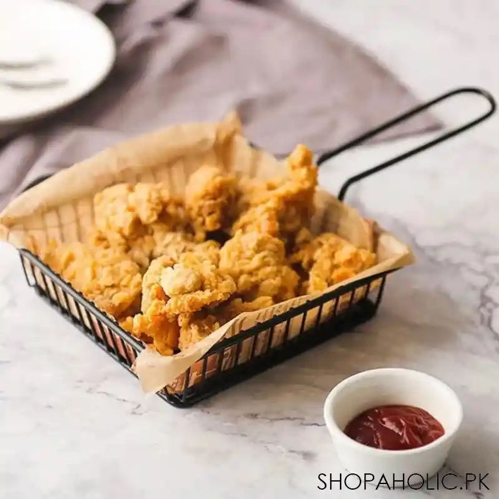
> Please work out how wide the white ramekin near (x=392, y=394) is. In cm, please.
About 6.8cm.
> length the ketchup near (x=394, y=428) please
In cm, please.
About 4.9cm.
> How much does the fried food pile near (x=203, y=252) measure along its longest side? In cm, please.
About 18.0cm.
